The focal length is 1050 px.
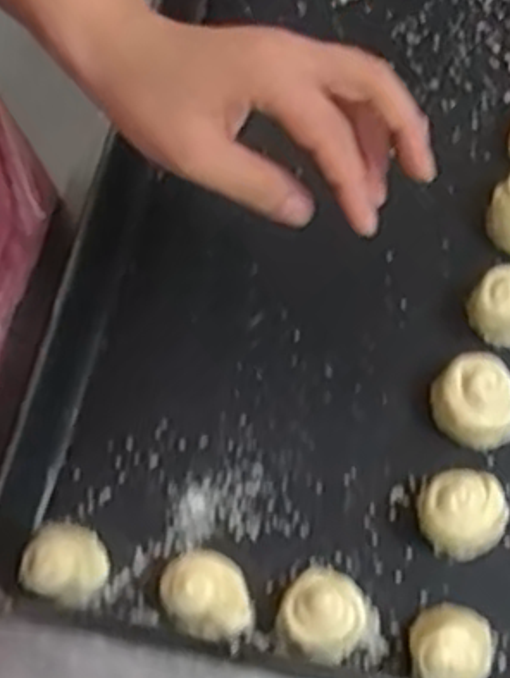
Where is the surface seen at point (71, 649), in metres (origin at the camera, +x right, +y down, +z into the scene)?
(-0.094, 0.160, 0.537)

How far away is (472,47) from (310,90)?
262 millimetres

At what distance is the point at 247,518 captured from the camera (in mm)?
547

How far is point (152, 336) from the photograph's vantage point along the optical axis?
0.600 metres

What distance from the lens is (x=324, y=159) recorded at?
42.9 cm

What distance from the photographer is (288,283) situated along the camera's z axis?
602 millimetres

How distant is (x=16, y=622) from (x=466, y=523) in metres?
0.238

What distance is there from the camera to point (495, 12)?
0.660 metres

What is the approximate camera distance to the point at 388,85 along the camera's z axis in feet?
1.418

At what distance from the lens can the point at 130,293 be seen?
61.2cm

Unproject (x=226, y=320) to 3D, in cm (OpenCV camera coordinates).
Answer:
(-1.5, -0.9, 60.1)

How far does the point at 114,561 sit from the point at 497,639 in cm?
20.1

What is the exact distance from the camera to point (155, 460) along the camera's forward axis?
566 mm

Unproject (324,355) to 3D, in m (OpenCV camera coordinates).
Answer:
(0.039, 0.010, 0.580)

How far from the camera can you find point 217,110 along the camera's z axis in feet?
1.423
